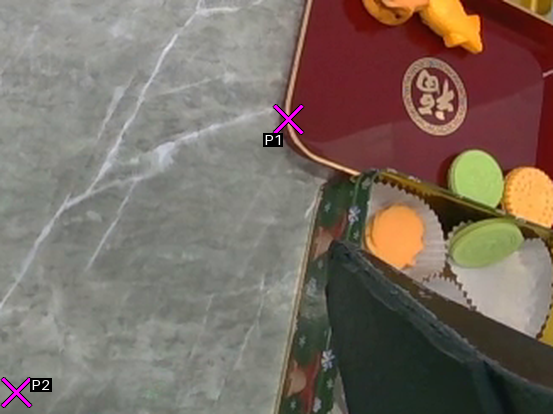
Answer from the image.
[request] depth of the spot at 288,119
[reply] 0.410 m.
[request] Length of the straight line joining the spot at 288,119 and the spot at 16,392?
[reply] 0.221 m.
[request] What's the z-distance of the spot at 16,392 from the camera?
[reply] 0.330 m.
